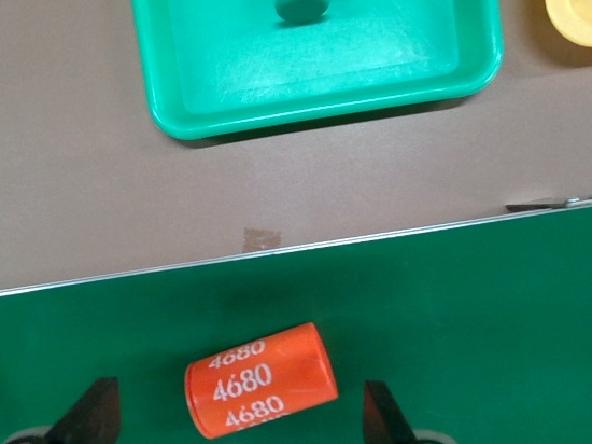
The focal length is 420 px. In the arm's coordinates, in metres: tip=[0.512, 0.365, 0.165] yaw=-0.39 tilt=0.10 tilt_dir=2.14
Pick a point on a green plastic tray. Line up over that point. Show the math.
Green plastic tray: at (228, 69)
Where the gripper would land: (268, 323)
Gap right in the image ≈ -0.035 m
Gap up in the image ≈ 0.181 m
Image right, in the arm's axes = (cos(yaw), sin(yaw)) = (cos(-0.39), sin(-0.39)) = (0.925, -0.380)
Image up, in the arm's axes = (-sin(yaw), cos(yaw)) = (0.380, 0.925)
Move = gap right × image right + gap up × image up = -0.035 × (0.925, -0.380) + 0.181 × (0.380, 0.925) = (0.036, 0.181) m
New position = tip + move = (0.512, 0.365) + (0.036, 0.181) = (0.548, 0.546) m
Distance to move = √(0.036² + 0.181²) = 0.185 m
Lined up before moving (within 0.02 m)? 0.185 ≥ 0.02, so no
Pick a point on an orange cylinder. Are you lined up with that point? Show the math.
Orange cylinder: at (276, 376)
Where the gripper would land: (268, 323)
Gap right in the image ≈ 0.008 m
Gap up in the image ≈ -0.018 m
Image right, in the arm's axes = (cos(yaw), sin(yaw)) = (cos(-0.39), sin(-0.39)) = (0.925, -0.380)
Image up, in the arm's axes = (-sin(yaw), cos(yaw)) = (0.380, 0.925)
Move = gap right × image right + gap up × image up = 0.008 × (0.925, -0.380) + (-0.018) × (0.380, 0.925) = (0.001, -0.020) m
New position = tip + move = (0.512, 0.365) + (0.001, -0.020) = (0.513, 0.345) m
Distance to move = √(0.001² + (-0.020)²) = 0.02002 m
Lined up (within 0.02 m)? 0.02002 ≥ 0.02, so no
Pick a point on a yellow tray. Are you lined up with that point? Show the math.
Yellow tray: at (579, 4)
Where the gripper would land: (268, 323)
Gap right in the image ≈ 0.222 m
Gap up in the image ≈ 0.218 m
Image right, in the arm's axes = (cos(yaw), sin(yaw)) = (cos(-0.39), sin(-0.39)) = (0.925, -0.380)
Image up, in the arm's axes = (-sin(yaw), cos(yaw)) = (0.380, 0.925)
Move = gap right × image right + gap up × image up = 0.222 × (0.925, -0.380) + 0.218 × (0.380, 0.925) = (0.288, 0.117) m
New position = tip + move = (0.512, 0.365) + (0.288, 0.117) = (0.800, 0.482) m
Distance to move = √(0.288² + 0.117²) = 0.311 m
Lined up (within 0.02 m)? 0.311 ≥ 0.02, so no
